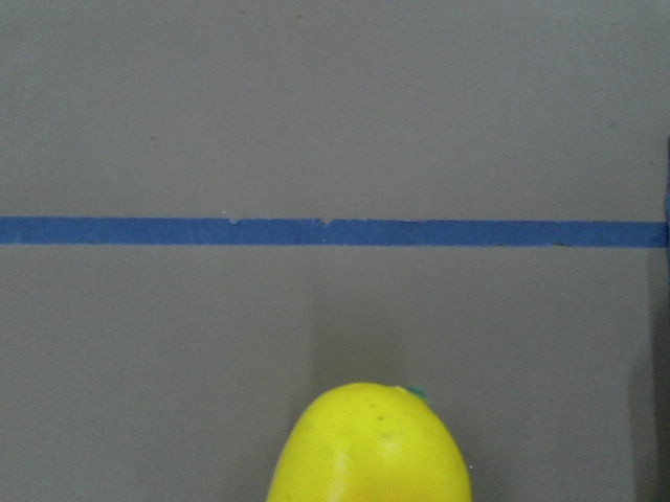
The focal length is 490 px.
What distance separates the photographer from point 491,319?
0.579 ft

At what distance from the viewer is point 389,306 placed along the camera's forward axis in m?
0.175

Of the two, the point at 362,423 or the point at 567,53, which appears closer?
the point at 362,423

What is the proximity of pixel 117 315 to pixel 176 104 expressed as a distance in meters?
0.080

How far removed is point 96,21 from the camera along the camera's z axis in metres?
0.180

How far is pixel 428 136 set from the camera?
7.13 inches

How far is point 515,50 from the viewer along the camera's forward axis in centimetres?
18.5

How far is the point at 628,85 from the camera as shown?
0.186 meters

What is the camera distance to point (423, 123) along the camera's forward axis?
0.182 meters

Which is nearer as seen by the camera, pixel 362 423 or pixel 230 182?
pixel 362 423

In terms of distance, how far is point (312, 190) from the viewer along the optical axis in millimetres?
178

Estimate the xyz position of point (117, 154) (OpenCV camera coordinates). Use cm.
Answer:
(-7.9, -3.6, 17.7)

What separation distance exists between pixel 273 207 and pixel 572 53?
0.421 feet

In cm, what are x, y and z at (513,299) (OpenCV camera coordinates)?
(6.5, 1.7, 17.7)

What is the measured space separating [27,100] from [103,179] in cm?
4.1

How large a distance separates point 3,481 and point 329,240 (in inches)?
5.54

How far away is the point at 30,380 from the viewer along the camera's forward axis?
169 millimetres

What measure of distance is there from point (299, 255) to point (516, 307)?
3.20 inches

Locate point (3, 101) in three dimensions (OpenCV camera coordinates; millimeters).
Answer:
(-121, -55, 177)

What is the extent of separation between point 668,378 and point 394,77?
0.150m
